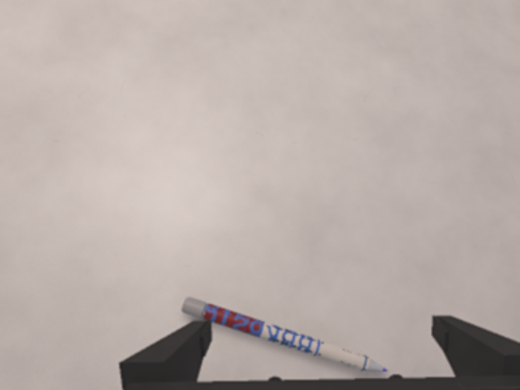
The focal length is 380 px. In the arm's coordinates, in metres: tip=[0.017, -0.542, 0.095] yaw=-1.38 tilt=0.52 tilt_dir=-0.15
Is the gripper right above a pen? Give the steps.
Pen: at (279, 335)
Spot straight below the gripper: (293, 329)
Gap right in the image ≈ -0.010 m
Gap up in the image ≈ -0.003 m
Image right, in the arm's axes = (cos(yaw), sin(yaw)) = (cos(-1.38), sin(-1.38)) = (0.190, -0.982)
Image up, in the arm's axes = (-sin(yaw), cos(yaw)) = (0.982, 0.190)
Move = gap right · image right + gap up · image up = -0.010 · (0.190, -0.982) + (-0.003) · (0.982, 0.190) = (-0.005, 0.009) m
Target = tip + move = (0.017, -0.542) + (-0.005, 0.009) = (0.012, -0.533) m
Distance to move = √((-0.005)² + 0.009²) = 0.010 m
Lined up (within 0.02 m)? 0.010 < 0.02, so yes
